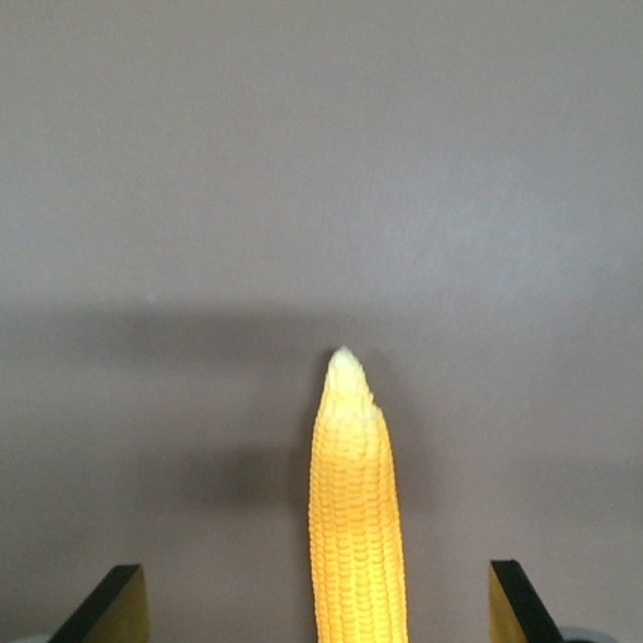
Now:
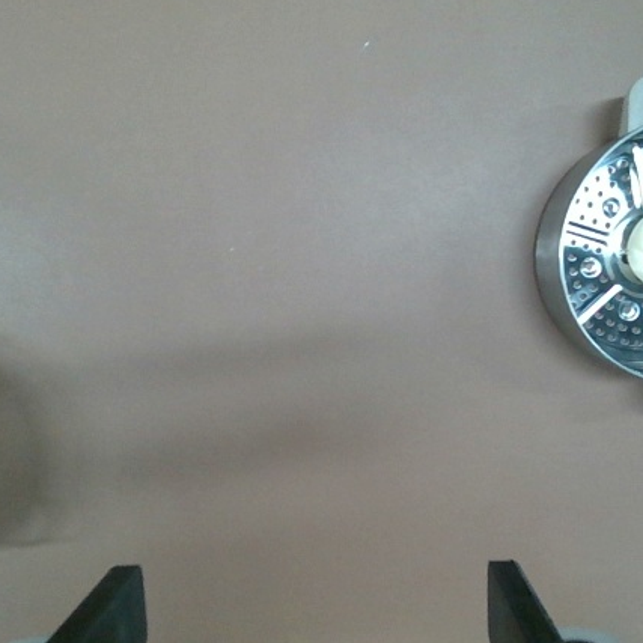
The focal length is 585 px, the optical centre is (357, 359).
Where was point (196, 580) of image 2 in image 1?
out of view
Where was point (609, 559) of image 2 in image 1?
out of view
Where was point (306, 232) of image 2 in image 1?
[283, 293]
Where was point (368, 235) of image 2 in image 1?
[401, 320]
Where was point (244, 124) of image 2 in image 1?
[197, 62]
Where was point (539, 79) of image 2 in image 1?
out of view
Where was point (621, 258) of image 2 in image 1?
out of view
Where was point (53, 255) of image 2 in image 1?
out of view
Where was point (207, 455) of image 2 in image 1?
out of view
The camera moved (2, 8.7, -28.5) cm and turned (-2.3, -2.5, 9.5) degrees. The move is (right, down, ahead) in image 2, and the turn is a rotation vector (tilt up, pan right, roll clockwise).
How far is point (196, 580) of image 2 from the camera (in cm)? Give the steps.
Same point in image 1: out of view, so can't triangulate
Depth ≈ 65.1 cm
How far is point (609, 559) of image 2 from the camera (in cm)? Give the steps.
Same point in image 1: out of view, so can't triangulate
Depth ≈ 63.6 cm
